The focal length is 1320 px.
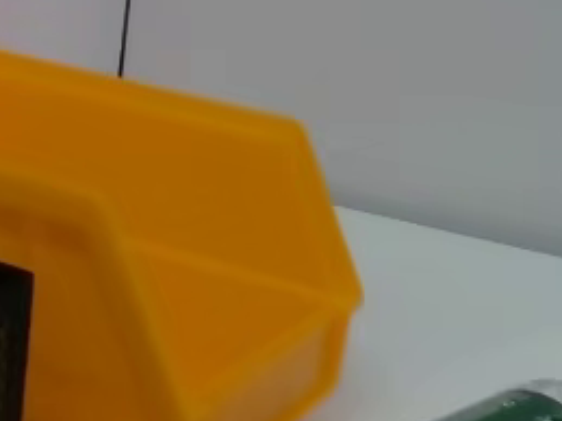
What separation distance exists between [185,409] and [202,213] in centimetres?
13.4

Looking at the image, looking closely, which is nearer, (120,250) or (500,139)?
(120,250)

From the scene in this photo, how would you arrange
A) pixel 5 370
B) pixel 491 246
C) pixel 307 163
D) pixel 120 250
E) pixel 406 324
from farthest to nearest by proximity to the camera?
pixel 491 246, pixel 406 324, pixel 307 163, pixel 120 250, pixel 5 370

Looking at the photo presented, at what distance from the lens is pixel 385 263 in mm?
717

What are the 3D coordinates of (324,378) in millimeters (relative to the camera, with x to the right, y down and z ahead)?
(16, 61, 479)

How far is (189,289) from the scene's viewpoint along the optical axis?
0.50 metres

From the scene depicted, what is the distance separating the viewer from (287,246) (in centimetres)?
48.9

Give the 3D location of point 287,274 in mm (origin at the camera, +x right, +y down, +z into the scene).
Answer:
(2, 24, 491)

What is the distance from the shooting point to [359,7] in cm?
80.3

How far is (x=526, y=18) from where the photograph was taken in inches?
30.59

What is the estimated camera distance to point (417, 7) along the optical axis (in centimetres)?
79.3

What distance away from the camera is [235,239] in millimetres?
496

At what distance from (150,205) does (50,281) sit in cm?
12.6

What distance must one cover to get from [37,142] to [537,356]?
252 mm

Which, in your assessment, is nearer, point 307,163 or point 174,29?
point 307,163

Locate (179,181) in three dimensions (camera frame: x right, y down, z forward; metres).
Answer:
(-0.038, -0.011, 0.501)

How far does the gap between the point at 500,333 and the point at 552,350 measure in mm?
27

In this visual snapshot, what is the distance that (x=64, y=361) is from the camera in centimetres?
39.0

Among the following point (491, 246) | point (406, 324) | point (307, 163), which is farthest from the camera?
point (491, 246)

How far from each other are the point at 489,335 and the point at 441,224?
18.7 centimetres

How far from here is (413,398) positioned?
55.4 cm

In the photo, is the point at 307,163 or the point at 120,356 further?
the point at 307,163

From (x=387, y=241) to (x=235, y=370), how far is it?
0.36 meters
